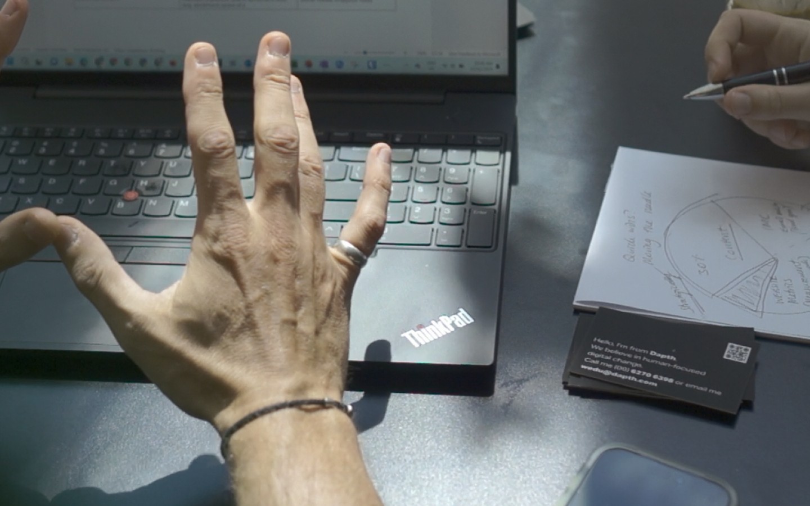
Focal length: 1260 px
Prompt: What depth would a depth sensor at the camera report for the keyboard key near column 142, row 226? Roughly is fine.
Response: roughly 71 cm

Prompt: Roughly how far is the laptop hinge near column 121, row 92 from the keyboard key near column 142, row 226 in the actual scene? Roughly is fine.
Response: roughly 14 cm

Prompt: How much is the distance from the stack of business cards near column 662, row 360 to the black braided bracelet near column 279, row 407? Roughly is fine.
Response: roughly 20 cm

